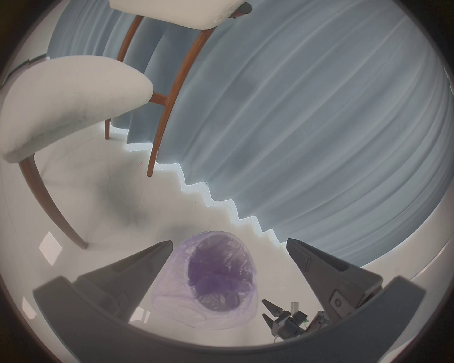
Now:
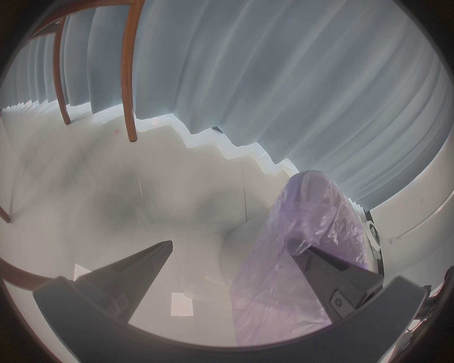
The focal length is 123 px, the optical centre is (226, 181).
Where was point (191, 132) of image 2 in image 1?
[186, 183]
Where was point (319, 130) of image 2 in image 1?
[282, 201]
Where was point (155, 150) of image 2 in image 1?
[161, 187]
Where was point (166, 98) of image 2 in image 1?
[178, 154]
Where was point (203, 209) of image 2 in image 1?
[176, 233]
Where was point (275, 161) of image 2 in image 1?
[240, 216]
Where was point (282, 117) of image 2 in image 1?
[251, 188]
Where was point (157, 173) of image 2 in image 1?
[157, 203]
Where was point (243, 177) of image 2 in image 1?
[211, 222]
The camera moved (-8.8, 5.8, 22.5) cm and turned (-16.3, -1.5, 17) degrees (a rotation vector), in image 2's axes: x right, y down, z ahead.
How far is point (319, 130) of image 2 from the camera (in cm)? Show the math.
Same point in image 1: (282, 201)
Lens distortion: too large to triangulate
Depth by eye ≈ 46.8 cm
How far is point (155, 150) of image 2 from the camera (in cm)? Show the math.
Same point in image 1: (161, 187)
Lens distortion: too large to triangulate
Depth by eye ≈ 34.6 cm
